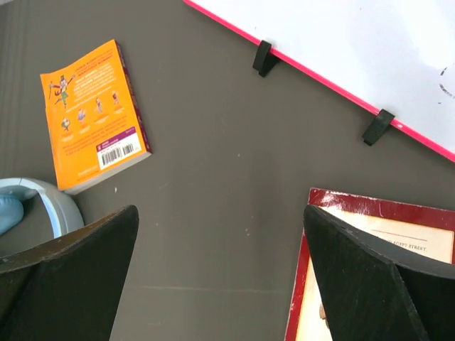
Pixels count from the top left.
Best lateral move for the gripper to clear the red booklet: left.
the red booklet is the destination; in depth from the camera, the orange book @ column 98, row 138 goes closer
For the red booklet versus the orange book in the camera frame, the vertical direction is down.
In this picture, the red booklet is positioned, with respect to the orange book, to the right.
